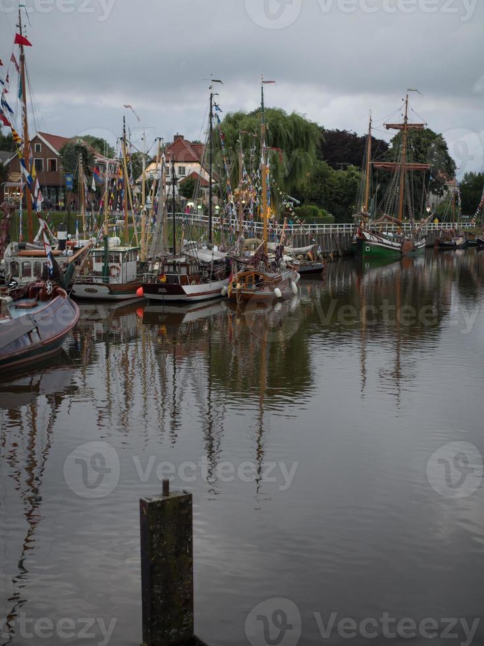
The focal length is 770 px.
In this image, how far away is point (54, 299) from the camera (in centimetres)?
2970

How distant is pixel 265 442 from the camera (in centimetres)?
1838

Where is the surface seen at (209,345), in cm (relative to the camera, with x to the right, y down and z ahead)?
(-128, 90, 3070)

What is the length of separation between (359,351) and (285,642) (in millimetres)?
19761

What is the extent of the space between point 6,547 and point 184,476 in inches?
166

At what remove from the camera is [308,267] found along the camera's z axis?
6006cm

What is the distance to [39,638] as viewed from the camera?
10609mm

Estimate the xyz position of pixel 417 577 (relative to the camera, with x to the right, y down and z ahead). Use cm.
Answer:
(275, 398, 1211)

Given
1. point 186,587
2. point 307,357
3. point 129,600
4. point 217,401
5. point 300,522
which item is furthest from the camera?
point 307,357

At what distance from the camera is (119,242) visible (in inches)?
1780

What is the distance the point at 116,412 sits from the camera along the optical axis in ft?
69.0

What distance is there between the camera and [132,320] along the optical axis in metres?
37.3

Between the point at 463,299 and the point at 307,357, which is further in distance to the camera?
the point at 463,299

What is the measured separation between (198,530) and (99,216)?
57.7m

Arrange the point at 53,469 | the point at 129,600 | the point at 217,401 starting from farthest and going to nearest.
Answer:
the point at 217,401 > the point at 53,469 > the point at 129,600

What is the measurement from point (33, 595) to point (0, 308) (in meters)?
15.2

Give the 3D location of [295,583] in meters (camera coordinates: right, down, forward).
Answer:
(0.83, 4.01, 11.92)

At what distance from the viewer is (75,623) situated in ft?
35.8

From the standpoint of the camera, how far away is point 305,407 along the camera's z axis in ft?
70.6

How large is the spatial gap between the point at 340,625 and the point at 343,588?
0.84m

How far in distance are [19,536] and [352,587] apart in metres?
5.74

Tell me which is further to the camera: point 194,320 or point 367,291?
point 367,291

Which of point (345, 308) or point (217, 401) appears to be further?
point (345, 308)
